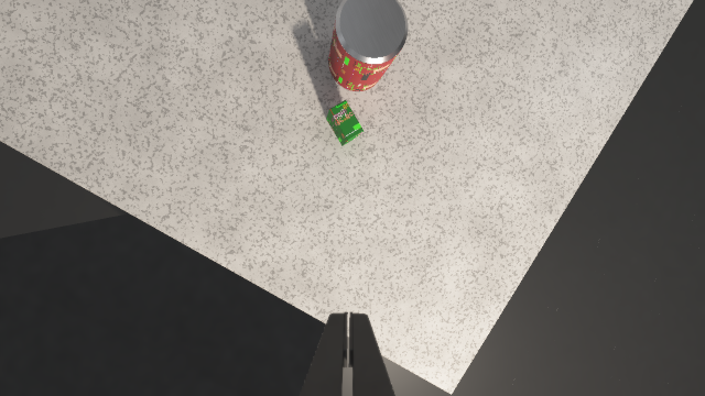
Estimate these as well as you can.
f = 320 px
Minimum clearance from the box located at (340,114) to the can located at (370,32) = 29 mm
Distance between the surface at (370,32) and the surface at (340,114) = 90 mm
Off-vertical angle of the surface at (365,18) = 90 degrees
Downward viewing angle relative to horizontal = 81 degrees
